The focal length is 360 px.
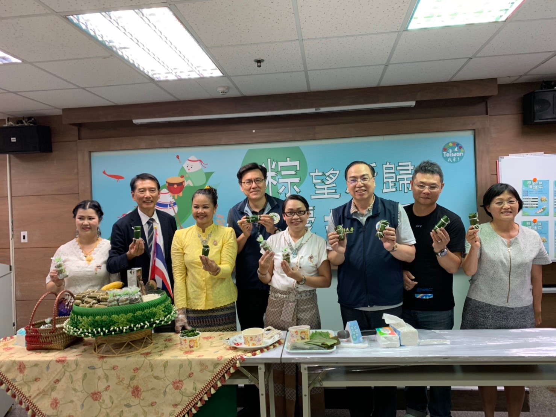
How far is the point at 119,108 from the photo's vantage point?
3.84 metres

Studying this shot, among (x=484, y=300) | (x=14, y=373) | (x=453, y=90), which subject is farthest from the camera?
(x=453, y=90)

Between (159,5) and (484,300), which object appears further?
(484,300)

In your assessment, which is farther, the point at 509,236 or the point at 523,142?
the point at 523,142

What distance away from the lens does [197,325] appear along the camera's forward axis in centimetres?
245

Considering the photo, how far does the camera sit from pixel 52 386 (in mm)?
1910

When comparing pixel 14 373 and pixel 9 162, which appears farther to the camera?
pixel 9 162

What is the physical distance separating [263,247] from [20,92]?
9.09ft

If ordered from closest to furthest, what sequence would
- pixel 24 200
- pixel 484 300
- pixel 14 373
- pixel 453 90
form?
pixel 14 373
pixel 484 300
pixel 453 90
pixel 24 200

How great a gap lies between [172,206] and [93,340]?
1.98 meters

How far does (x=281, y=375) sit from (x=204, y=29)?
2269 mm

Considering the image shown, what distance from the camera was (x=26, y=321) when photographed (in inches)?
163

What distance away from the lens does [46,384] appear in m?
1.91

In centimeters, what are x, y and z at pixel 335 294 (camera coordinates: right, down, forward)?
(61, 92, 384)

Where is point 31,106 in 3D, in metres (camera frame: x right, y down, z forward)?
(-2.55, -1.06, 3.75)

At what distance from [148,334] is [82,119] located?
9.26 feet

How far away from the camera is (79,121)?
154 inches

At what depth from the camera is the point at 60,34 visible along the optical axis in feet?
7.39

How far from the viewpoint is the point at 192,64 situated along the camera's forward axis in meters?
2.89

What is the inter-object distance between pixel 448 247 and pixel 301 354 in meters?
1.26

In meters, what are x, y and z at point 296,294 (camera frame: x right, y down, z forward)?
(0.12, 0.56, 2.36)

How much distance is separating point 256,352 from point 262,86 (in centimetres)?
245

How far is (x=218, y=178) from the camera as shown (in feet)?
12.9
